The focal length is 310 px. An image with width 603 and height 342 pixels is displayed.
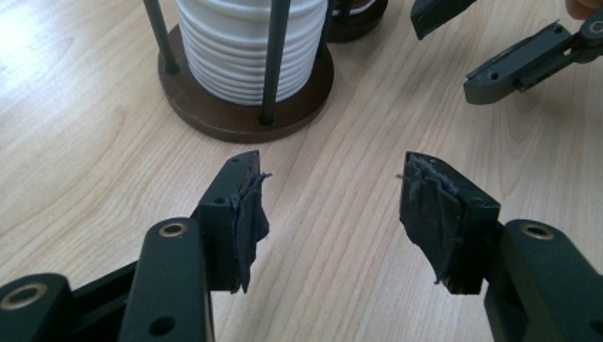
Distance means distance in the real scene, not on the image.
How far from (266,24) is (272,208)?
8.9cm

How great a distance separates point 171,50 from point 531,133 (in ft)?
0.788

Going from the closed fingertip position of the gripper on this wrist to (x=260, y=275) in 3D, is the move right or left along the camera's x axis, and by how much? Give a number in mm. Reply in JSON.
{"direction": "left", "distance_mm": 29}

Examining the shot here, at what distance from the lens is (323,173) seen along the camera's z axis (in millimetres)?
178

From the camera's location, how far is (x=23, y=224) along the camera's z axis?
14.3 cm

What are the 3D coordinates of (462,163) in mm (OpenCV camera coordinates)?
(102, -5, 195)

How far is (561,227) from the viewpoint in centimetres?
18.4

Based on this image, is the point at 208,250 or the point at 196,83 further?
the point at 196,83

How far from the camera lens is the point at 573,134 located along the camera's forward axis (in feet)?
0.721

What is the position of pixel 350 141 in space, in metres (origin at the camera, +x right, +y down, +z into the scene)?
(0.030, -0.018, 0.190)

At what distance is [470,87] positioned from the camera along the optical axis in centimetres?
14.1

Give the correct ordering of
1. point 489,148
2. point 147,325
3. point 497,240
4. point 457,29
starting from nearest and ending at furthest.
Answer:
1. point 147,325
2. point 497,240
3. point 489,148
4. point 457,29

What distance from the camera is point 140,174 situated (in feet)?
0.531

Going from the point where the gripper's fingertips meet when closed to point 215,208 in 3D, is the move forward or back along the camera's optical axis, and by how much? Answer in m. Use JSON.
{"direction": "back", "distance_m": 0.040}

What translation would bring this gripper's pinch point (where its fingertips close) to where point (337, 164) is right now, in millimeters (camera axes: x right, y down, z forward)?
(12, -11, 68)

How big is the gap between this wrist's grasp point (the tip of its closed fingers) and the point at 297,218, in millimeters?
54

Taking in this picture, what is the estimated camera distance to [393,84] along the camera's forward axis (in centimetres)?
21.6

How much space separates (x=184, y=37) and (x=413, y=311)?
0.178 metres

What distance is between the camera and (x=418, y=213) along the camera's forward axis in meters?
0.091

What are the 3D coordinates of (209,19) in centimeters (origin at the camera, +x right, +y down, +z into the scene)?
(-4.0, -6.6, 13.3)

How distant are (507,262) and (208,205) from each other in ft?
0.221

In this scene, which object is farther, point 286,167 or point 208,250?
point 286,167

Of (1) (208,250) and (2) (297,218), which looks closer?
(1) (208,250)

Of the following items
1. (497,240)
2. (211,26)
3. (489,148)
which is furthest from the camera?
(489,148)

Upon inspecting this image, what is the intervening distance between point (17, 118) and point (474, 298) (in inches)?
10.24

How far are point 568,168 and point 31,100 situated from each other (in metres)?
0.334

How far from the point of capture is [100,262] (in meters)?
0.141
